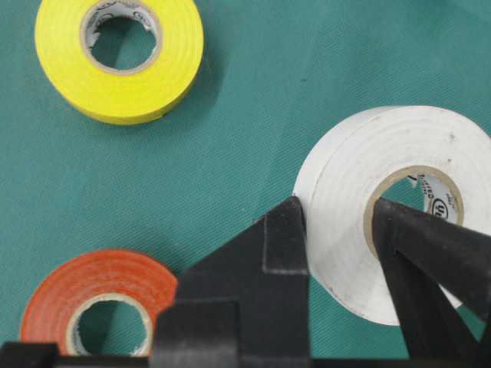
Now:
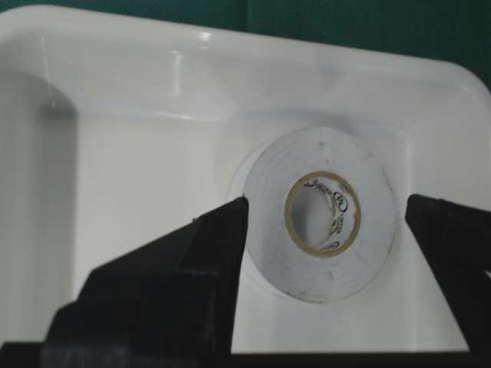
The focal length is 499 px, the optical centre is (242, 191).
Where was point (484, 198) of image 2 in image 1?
out of view
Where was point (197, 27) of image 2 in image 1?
out of view
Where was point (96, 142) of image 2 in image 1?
out of view
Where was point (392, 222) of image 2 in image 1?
out of view
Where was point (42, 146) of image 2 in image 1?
out of view
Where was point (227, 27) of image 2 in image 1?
out of view
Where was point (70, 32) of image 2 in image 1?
out of view
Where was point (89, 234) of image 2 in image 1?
out of view
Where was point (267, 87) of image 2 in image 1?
out of view
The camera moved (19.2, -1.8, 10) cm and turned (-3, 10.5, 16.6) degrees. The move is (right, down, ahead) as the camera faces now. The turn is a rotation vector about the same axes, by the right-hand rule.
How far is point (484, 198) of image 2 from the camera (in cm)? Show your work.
Same point in image 1: out of view, so can't triangulate
Estimated depth ≈ 22.5 cm
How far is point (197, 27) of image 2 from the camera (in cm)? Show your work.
Same point in image 1: out of view, so can't triangulate
Estimated depth ≈ 18.6 cm
